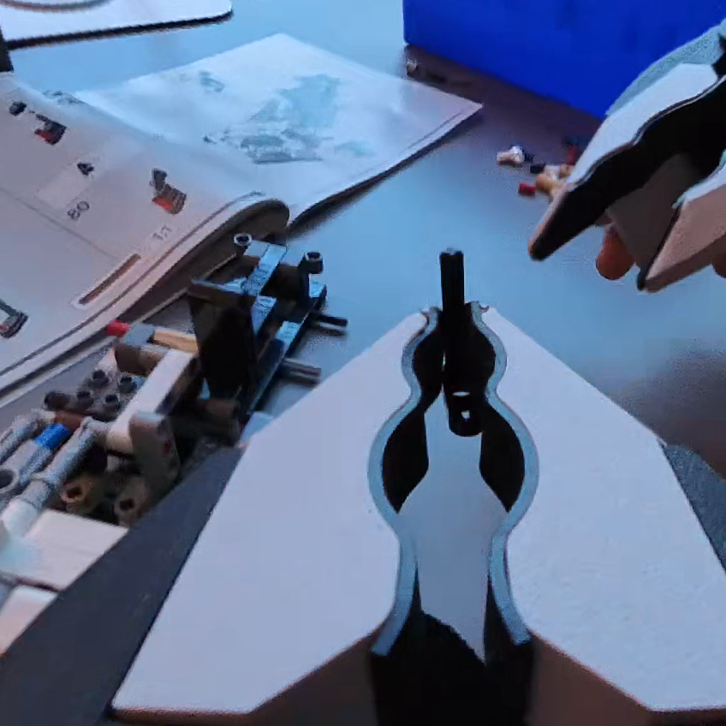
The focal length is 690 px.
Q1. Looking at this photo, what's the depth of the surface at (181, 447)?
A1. I'd estimate 22.6 centimetres.

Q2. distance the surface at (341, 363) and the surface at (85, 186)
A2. Looks like 15.0 centimetres.

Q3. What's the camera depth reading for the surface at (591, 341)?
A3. 30.4 centimetres, roughly.

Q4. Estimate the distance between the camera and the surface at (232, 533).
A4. It's about 8.5 centimetres away.

